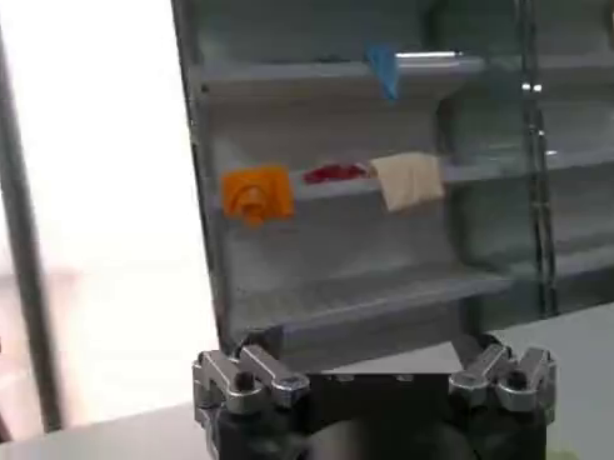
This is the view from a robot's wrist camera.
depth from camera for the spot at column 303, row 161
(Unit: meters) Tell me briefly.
1.56 metres.

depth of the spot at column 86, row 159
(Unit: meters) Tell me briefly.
Roughly 1.62 metres.

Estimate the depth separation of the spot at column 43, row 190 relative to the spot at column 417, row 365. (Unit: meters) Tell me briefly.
1.02 metres farther.

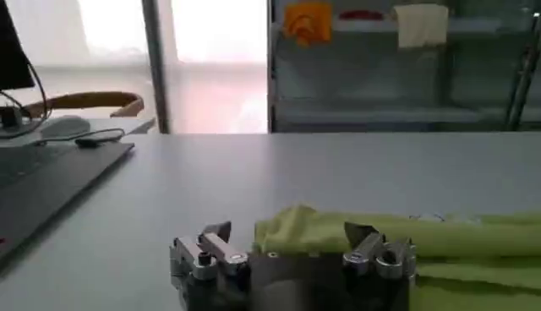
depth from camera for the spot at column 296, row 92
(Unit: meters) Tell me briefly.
1.52 metres.

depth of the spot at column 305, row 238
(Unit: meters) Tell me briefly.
Roughly 0.27 metres.

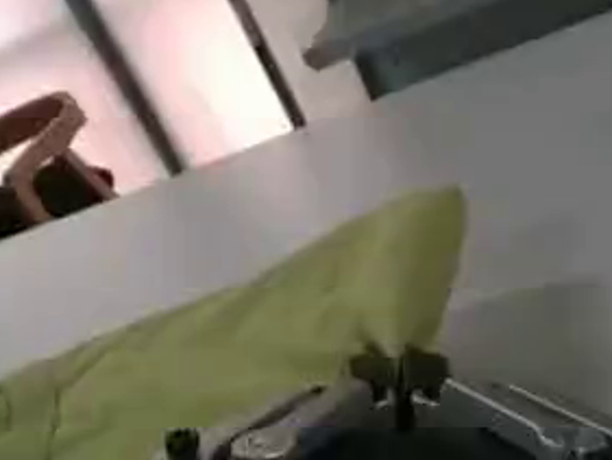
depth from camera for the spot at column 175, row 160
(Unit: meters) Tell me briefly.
2.04 metres.

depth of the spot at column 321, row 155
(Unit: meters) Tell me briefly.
Roughly 0.54 metres.

